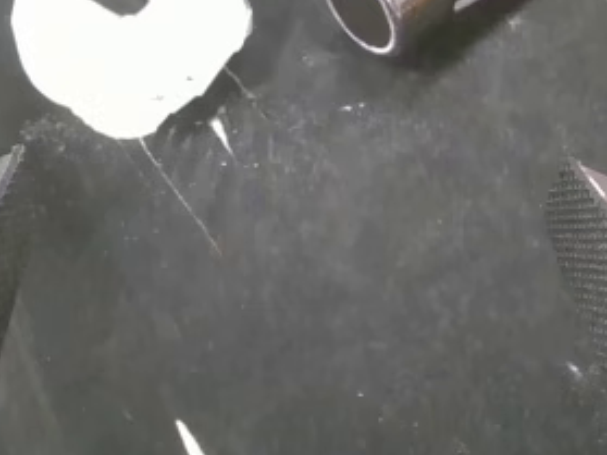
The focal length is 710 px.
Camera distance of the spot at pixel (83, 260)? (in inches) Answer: 11.9 inches
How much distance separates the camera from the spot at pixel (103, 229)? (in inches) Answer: 12.0 inches
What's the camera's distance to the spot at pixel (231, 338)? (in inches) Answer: 10.8 inches
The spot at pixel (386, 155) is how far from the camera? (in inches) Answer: 11.2 inches
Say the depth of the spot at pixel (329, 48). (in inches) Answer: 12.2 inches
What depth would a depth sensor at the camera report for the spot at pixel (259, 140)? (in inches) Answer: 11.9 inches
